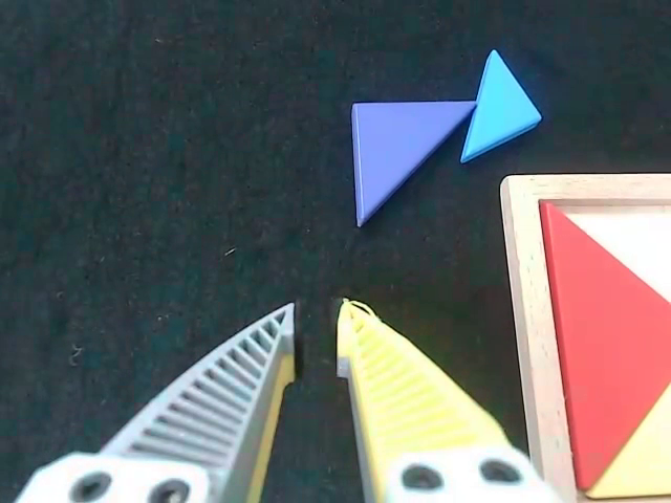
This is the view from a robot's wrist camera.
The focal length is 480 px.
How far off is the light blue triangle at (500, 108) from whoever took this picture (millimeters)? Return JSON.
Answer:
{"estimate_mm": 180}
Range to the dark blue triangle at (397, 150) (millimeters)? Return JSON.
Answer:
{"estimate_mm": 175}
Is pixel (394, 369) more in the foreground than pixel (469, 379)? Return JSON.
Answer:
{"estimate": true}
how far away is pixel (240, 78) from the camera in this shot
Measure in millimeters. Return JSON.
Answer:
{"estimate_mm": 192}
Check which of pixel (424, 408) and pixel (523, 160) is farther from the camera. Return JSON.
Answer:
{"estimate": "pixel (523, 160)"}
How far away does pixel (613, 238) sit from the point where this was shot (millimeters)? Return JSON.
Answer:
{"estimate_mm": 175}
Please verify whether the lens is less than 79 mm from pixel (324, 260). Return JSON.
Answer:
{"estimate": false}
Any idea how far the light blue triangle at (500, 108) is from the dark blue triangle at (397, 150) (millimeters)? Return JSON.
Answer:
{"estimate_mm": 43}
